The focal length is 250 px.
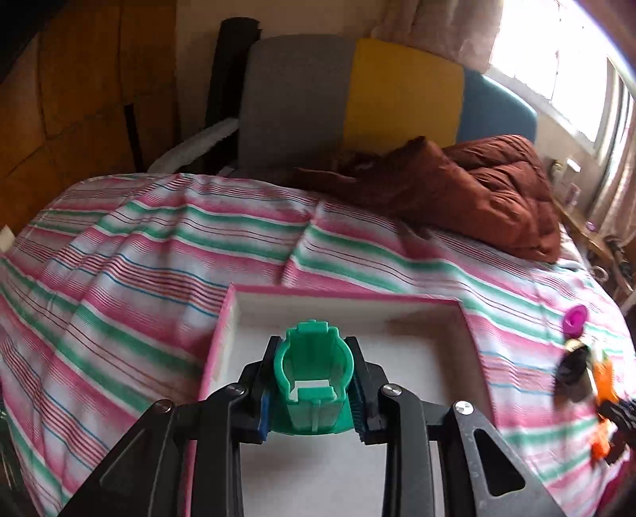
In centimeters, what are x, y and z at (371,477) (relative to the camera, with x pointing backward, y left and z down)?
(-11.4, -3.7, 12.6)

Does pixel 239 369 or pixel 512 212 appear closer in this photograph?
pixel 239 369

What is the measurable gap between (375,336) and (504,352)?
145 mm

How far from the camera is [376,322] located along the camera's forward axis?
0.189 meters

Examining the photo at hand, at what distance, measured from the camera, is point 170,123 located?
2.950ft

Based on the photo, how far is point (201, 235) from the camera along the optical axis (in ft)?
0.846

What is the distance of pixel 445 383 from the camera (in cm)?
15.8

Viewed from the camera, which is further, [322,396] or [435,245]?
[435,245]

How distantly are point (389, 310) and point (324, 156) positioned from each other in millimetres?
734

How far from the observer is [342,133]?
70.8 cm

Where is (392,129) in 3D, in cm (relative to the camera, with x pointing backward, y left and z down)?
(-66.1, -26.1, -48.6)

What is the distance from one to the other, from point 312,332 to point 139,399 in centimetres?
15.3

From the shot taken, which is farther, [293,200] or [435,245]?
[293,200]

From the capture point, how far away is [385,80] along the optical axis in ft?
1.843

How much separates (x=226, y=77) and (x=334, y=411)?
1.054 metres

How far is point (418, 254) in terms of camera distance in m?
0.264

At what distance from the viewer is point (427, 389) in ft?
0.512
